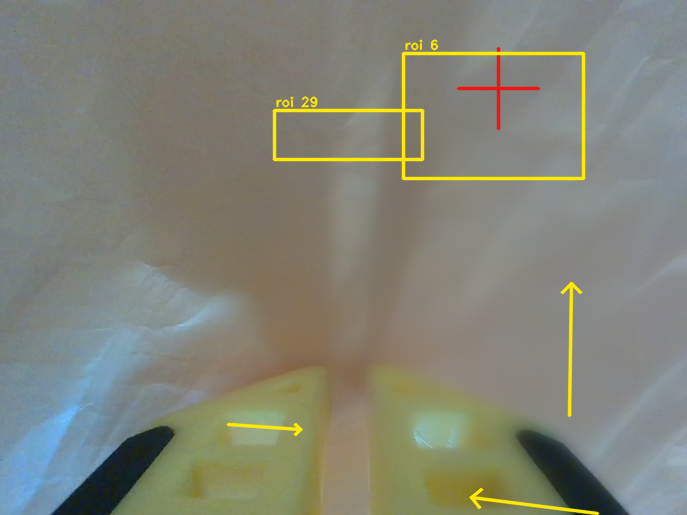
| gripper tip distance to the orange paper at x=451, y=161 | 2.1 in |
